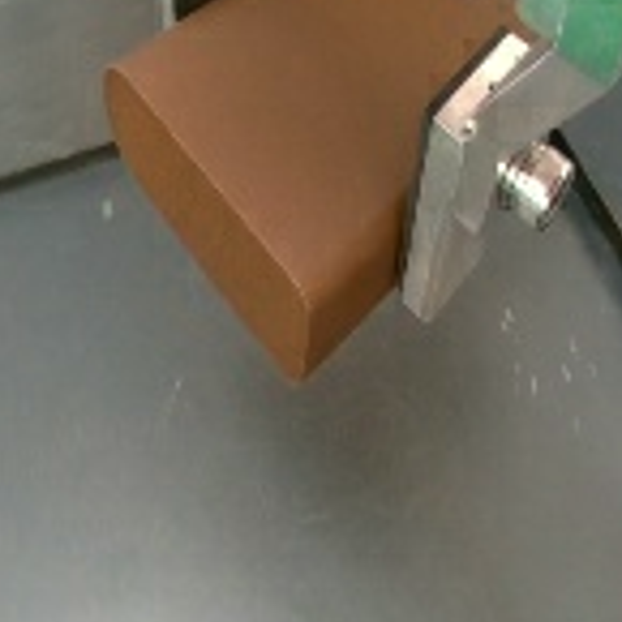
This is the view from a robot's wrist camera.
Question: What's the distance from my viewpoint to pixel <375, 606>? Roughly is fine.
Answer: Estimated at 8 inches.

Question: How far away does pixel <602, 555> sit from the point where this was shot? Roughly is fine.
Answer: Somewhere near 9 inches.

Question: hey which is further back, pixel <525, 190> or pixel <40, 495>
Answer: I think pixel <40, 495>.

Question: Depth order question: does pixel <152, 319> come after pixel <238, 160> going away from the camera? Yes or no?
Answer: yes

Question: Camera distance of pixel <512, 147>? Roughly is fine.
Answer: Somewhere near 4 inches.

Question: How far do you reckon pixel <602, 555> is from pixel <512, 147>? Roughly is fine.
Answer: Just about 6 inches.

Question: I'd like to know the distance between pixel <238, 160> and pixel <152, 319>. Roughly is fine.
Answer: My estimate is 5 inches.

